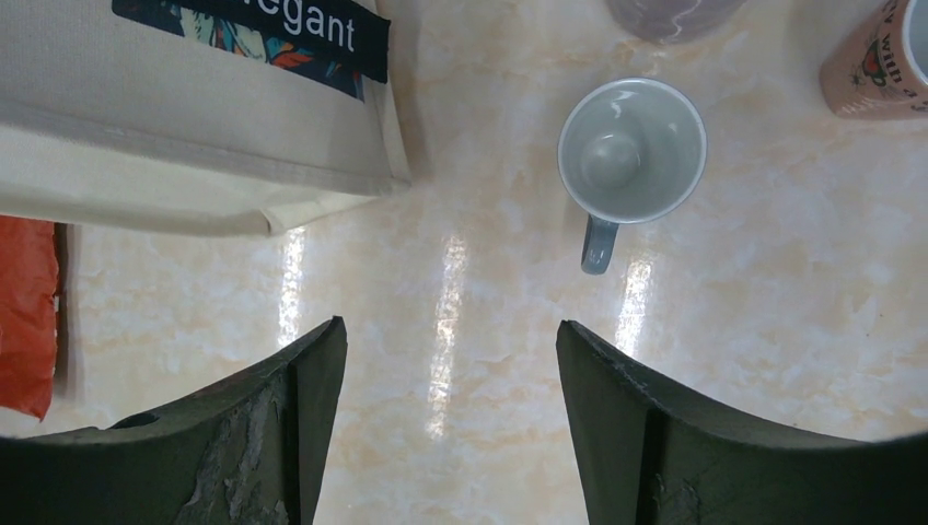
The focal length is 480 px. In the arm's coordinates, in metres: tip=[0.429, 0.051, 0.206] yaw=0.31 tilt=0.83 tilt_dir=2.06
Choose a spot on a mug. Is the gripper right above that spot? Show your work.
Mug: pixel (633, 147)
Spot straight below the gripper: (507, 280)
Error right in the image ≈ 0.081 m
Error up in the image ≈ 0.089 m
Image right, in the arm's axes = (cos(yaw), sin(yaw)) = (cos(0.31), sin(0.31)) = (0.952, 0.305)
Image up, in the arm's axes = (-sin(yaw), cos(yaw)) = (-0.305, 0.952)
Move = error right × image right + error up × image up = 0.081 × (0.952, 0.305) + 0.089 × (-0.305, 0.952) = (0.050, 0.109) m
Target = tip + move = (0.429, 0.051) + (0.050, 0.109) = (0.479, 0.160) m
Distance to move = √(0.050² + 0.109²) = 0.120 m
Lined up (within 0.02 m)? 0.120 ≥ 0.02, so no
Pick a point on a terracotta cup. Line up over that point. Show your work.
Terracotta cup: pixel (874, 81)
Spot straight below the gripper: (507, 280)
Error right in the image ≈ 0.182 m
Error up in the image ≈ 0.105 m
Image right, in the arm's axes = (cos(yaw), sin(yaw)) = (cos(0.31), sin(0.31)) = (0.952, 0.305)
Image up, in the arm's axes = (-sin(yaw), cos(yaw)) = (-0.305, 0.952)
Move = error right × image right + error up × image up = 0.182 × (0.952, 0.305) + 0.105 × (-0.305, 0.952) = (0.141, 0.155) m
Target = tip + move = (0.429, 0.051) + (0.141, 0.155) = (0.570, 0.206) m
Distance to move = √(0.141² + 0.155²) = 0.210 m
Lined up before the move (within 0.02 m)? 0.210 ≥ 0.02, so no
